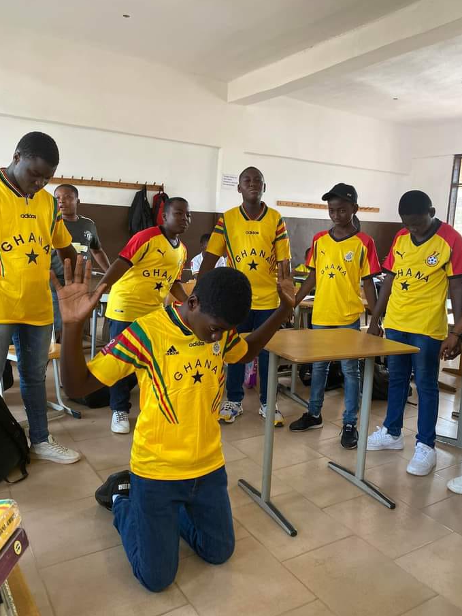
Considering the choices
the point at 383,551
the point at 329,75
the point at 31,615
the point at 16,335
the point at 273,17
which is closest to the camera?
the point at 31,615

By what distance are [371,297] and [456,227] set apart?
7022 mm

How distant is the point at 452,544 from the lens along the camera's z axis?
2.14m

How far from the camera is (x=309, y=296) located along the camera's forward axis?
491 centimetres

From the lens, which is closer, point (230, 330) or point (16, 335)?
point (230, 330)

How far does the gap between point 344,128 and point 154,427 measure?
7948mm

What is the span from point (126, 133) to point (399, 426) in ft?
16.2

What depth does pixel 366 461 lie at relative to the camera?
2.93 meters

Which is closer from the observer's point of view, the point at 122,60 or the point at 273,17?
the point at 273,17

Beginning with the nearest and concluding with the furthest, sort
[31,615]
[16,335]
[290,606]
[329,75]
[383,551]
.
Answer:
[31,615]
[290,606]
[383,551]
[16,335]
[329,75]

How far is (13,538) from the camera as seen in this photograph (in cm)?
83

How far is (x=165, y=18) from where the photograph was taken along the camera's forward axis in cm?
499

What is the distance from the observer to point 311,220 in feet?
27.8

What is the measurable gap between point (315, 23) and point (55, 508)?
489 cm

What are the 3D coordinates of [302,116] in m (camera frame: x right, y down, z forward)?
(1.14, -3.05, 7.92)

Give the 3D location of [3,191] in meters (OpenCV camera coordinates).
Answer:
(-1.02, -0.52, 2.23)

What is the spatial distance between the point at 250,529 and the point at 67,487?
92 cm

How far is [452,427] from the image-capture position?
3.59m

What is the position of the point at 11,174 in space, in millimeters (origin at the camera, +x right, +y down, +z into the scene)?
(-995, -606, 2259)

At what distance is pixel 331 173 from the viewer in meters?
8.51

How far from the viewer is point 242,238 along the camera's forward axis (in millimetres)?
3246

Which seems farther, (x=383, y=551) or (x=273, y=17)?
(x=273, y=17)

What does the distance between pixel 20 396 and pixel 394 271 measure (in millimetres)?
2819
